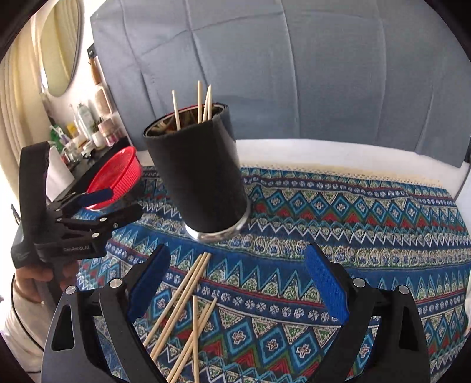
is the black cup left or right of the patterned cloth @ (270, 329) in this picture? left
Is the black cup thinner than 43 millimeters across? No
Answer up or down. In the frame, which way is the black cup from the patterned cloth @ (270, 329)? up
